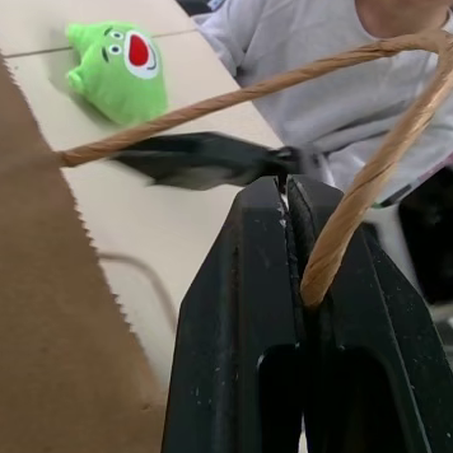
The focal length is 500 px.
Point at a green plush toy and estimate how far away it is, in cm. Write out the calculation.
Position in the image: (117, 75)
Edge pixels: (112, 21), (120, 124)
Span in the image = √((120 − 112)² + (124 − 21)²) = 103 px
Real span ≈ 8.6 cm
Depth = focal length × real span / span in the image = 500 × 8.6 / 103 = 41.7 cm
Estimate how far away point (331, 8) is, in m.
0.82
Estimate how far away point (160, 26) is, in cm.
62.7
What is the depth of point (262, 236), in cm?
7.2
